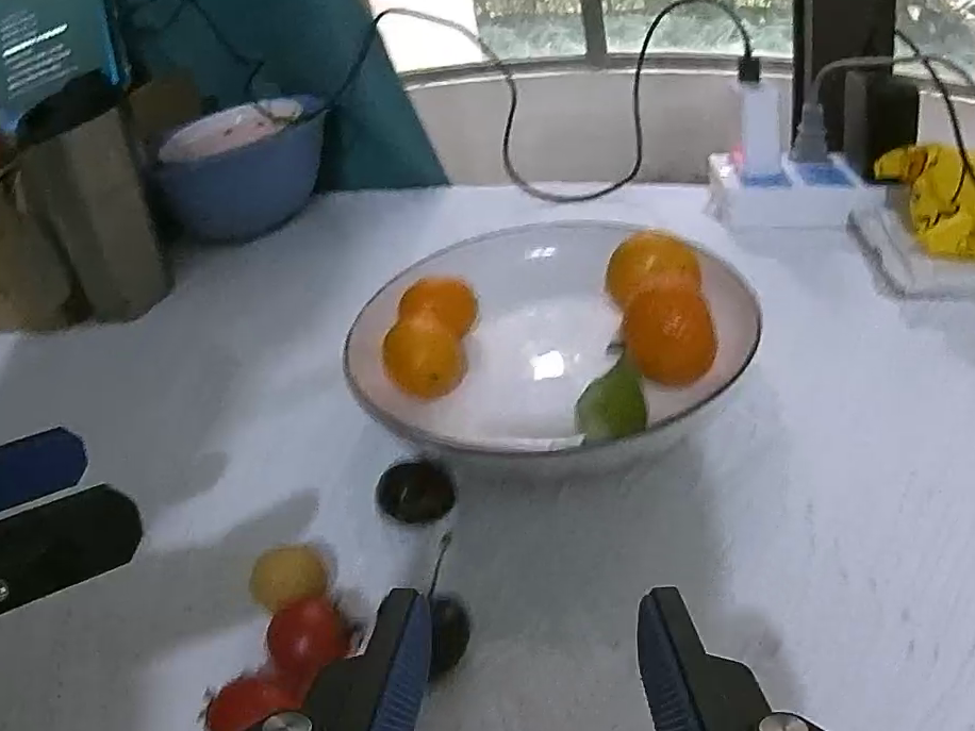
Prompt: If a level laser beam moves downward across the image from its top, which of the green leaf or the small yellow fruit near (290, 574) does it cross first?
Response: The green leaf

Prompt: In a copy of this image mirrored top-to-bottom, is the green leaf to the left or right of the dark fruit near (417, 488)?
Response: Right

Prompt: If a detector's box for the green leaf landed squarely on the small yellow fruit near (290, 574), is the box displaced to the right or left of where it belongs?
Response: Left

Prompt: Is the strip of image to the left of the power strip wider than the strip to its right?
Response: Yes

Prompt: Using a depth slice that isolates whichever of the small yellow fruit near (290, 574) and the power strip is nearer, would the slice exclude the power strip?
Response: Yes

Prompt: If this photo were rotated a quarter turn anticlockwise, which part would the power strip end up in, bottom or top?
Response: Top

